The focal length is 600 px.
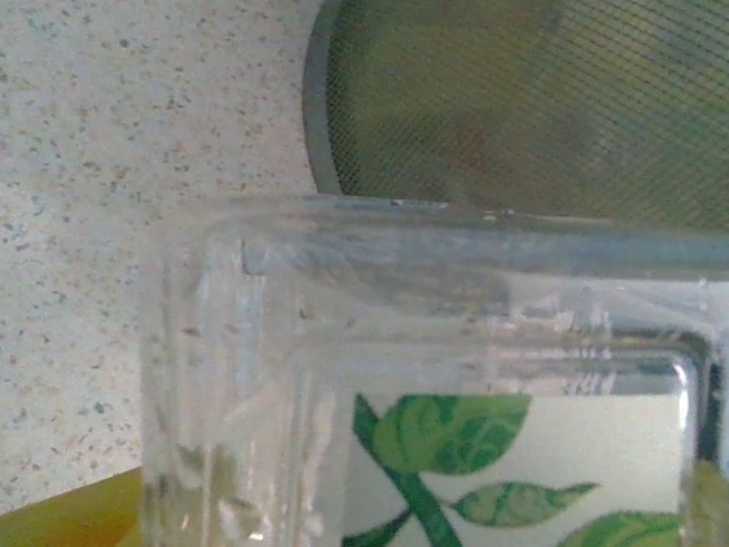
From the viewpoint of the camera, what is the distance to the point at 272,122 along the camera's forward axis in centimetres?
30.1

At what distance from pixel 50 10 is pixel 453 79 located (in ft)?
0.504

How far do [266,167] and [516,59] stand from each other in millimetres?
132

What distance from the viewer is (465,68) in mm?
246

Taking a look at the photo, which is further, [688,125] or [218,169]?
[218,169]

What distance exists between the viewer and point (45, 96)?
8.80 inches

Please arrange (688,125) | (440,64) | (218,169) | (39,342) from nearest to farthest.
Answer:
(688,125) → (39,342) → (440,64) → (218,169)

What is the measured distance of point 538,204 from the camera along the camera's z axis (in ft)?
0.789

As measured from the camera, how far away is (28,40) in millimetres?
219

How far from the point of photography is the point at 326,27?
0.314m

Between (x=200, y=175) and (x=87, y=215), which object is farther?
(x=200, y=175)

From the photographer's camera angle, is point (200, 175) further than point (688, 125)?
Yes

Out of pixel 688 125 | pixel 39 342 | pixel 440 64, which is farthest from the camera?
pixel 440 64

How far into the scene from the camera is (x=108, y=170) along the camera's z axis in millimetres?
241

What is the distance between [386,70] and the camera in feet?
0.909

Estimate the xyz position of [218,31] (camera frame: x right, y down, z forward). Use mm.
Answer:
(-66, -110, 276)

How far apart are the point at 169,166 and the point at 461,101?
0.413 ft

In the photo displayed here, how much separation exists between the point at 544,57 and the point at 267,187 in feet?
0.476

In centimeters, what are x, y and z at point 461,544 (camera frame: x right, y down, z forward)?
(0.8, 2.3, 5.1)

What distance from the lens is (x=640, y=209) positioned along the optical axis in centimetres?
21.3

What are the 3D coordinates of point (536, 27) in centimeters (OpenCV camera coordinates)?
(6.6, -9.4, 22.2)

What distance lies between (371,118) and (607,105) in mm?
114

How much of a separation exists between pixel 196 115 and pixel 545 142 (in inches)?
5.95
